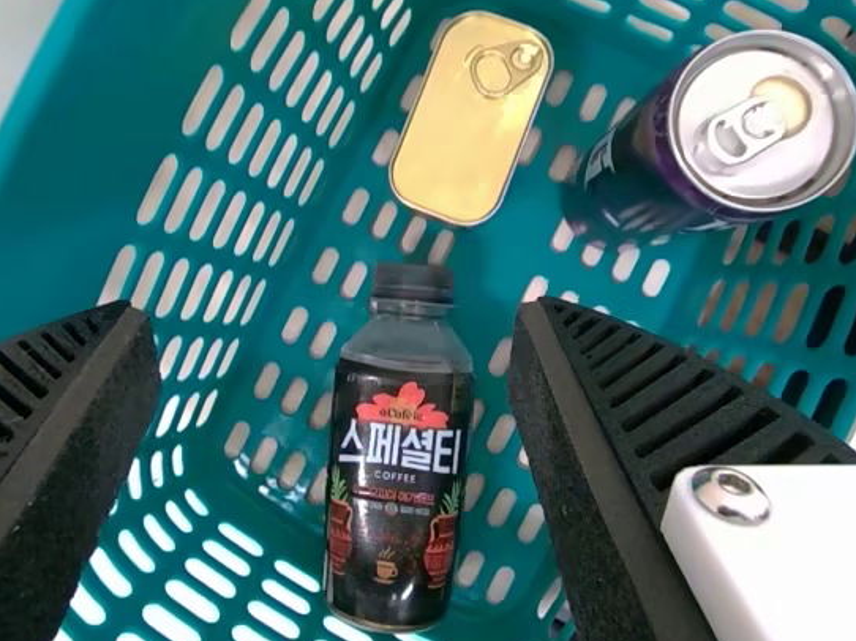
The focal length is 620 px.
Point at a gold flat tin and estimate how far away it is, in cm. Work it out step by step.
Position in the image: (471, 119)
Edge pixels: (433, 218), (506, 18)
Size in pixels = √((506 - 433)² + (218 - 18)²) = 213 px
Physical size ≈ 10.2 cm
Depth = focal length · physical size / size in pixels = 620 · 10.2 / 213 = 29.7 cm
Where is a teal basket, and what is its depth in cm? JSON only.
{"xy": [188, 11], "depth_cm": 17.9}
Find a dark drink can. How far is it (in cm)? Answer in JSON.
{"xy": [725, 147], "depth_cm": 18.4}
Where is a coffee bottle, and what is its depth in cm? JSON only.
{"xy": [398, 485], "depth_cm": 26.6}
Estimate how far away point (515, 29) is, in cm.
29.3
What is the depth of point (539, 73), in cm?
29.3
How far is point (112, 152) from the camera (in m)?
0.178
